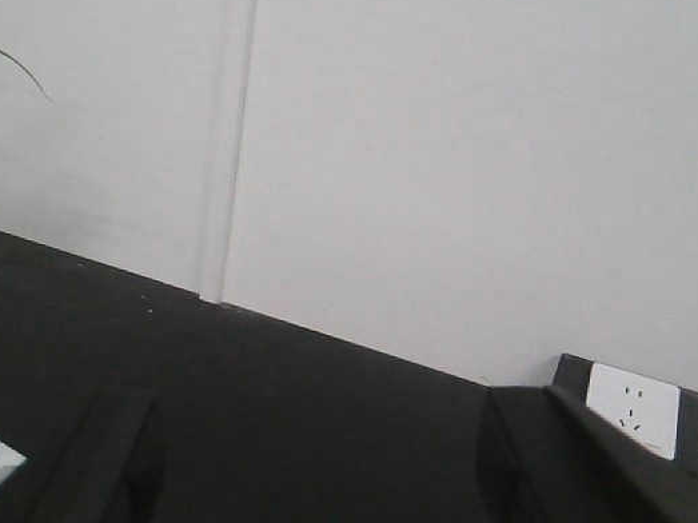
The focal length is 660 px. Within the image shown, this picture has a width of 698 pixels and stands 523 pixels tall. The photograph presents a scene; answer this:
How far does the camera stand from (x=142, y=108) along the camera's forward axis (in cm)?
83.3

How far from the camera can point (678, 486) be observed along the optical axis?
8.6 cm

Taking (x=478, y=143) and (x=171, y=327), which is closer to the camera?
(x=478, y=143)

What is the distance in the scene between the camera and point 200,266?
2.838ft

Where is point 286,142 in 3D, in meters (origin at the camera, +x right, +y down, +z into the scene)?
(-0.075, -0.142, 0.782)

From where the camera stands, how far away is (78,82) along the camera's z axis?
85.4 centimetres

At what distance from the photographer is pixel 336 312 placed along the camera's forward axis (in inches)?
32.27

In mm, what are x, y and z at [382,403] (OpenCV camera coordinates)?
(35, 150, 698)

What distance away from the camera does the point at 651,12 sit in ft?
2.074

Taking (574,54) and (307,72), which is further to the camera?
(307,72)

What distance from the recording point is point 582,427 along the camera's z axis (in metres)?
0.103

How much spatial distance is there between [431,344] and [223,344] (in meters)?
0.245

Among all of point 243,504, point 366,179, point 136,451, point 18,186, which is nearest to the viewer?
point 136,451

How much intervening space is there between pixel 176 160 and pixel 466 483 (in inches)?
20.48

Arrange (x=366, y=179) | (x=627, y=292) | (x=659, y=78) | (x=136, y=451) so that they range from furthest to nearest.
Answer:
(x=366, y=179)
(x=627, y=292)
(x=659, y=78)
(x=136, y=451)

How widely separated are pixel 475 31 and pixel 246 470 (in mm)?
484

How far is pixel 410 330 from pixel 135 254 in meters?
0.391

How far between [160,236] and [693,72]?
0.638 meters

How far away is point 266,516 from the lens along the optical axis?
1.669 feet

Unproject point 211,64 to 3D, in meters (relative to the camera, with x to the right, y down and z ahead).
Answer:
(-0.165, -0.237, 0.787)

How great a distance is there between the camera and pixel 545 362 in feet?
2.461

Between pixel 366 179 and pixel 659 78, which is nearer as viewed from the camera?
pixel 659 78

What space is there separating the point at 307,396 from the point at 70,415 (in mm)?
230
